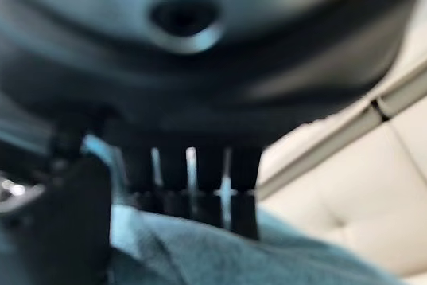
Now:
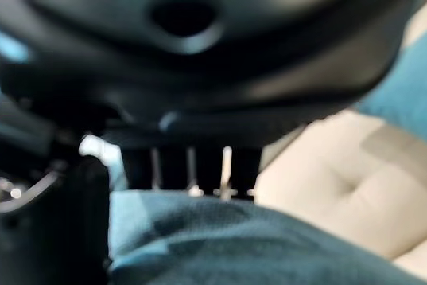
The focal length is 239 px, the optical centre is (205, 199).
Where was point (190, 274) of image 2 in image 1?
moved
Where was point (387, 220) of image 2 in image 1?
out of view
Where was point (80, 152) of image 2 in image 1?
on the gripper
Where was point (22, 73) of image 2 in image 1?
on the gripper
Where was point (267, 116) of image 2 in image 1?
on the gripper
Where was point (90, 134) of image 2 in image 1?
on the gripper
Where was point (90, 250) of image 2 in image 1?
on the gripper
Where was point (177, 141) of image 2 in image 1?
on the gripper
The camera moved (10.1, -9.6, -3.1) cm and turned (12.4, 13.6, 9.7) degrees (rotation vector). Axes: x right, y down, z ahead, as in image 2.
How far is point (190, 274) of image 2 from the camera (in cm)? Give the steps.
Same point in image 1: it moved, so can't triangulate
Depth: about 7.7 cm
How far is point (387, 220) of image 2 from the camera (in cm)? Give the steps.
Same point in image 1: out of view, so can't triangulate
Depth: about 48.9 cm
